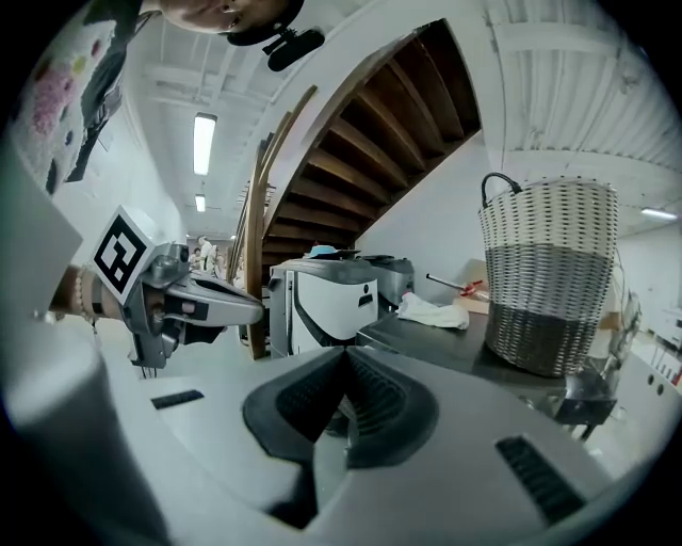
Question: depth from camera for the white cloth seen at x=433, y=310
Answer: 0.59 meters

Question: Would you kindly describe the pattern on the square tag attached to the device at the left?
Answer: It has a black and white blocky pattern, like a printed square marker.

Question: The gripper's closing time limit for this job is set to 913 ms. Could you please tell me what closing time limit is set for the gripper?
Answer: The gripper's closing time limit is set to 913 ms.

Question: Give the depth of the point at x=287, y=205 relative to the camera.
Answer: 1.38 meters

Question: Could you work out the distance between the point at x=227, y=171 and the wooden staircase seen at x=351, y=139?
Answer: 2.46 meters

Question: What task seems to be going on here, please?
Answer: Unclear; possibly handling laundry

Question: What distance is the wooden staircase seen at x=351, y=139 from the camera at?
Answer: 0.97 meters

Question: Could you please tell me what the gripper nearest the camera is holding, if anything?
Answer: Nothing

